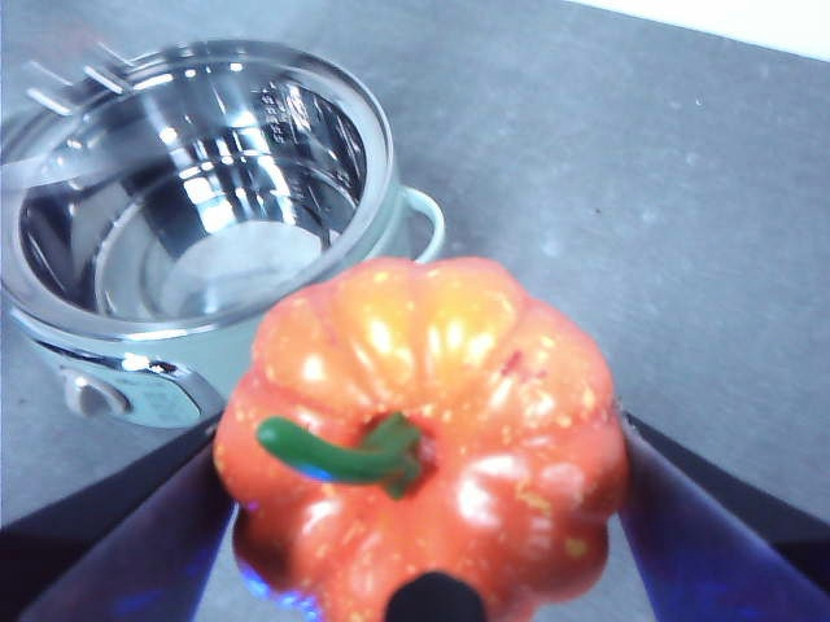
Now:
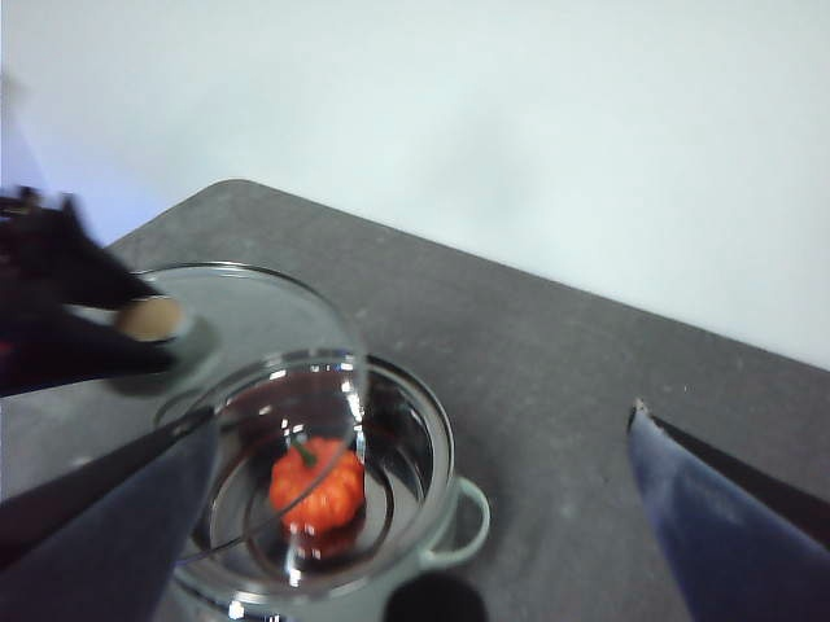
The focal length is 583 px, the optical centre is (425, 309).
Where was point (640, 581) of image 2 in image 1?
[637, 315]
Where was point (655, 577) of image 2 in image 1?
[656, 310]
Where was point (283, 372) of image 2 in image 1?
[154, 80]
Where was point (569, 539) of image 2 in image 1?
[553, 278]
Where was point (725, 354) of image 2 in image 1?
[748, 62]
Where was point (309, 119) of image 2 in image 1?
out of view
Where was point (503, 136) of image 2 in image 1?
out of view
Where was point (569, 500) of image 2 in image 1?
[553, 237]
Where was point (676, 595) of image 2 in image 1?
[681, 327]
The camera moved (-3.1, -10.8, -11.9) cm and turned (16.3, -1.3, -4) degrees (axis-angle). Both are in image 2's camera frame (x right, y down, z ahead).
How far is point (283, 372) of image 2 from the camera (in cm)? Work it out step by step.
Match in image 1: (154, 80)
Lens distortion: small
Corrected for the turn = (154, 80) rotated by (-16.3, 1.3, 4) degrees = (198, 242)
Parallax in y = 242 − 372 = -130 px
Pixels from centre = 242 − 309 = -67 px
Depth = (focal length × move down − pixels from centre × move ahead) / parallax = (583 × (-10.8) − (-67) × (-11.9)) / (-130) = (-6296.4 − 797.3) / (-130) = -7093.7 / (-130) = 54.6 cm
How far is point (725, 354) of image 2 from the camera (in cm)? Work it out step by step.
Match in image 1: (748, 62)
Lens distortion: small
Corrected for the turn = (748, 62) rotated by (-16.3, 1.3, 4) degrees = (753, 261)
Parallax in y = 261 − 354 = -93 px
Pixels from centre = 261 − 309 = -48 px
Depth = (focal length × move down − pixels from centre × move ahead) / parallax = (583 × (-10.8) − (-48) × (-11.9)) / (-93) = (-6296.4 − 571.2) / (-93) = -6867.6 / (-93) = 73.8 cm
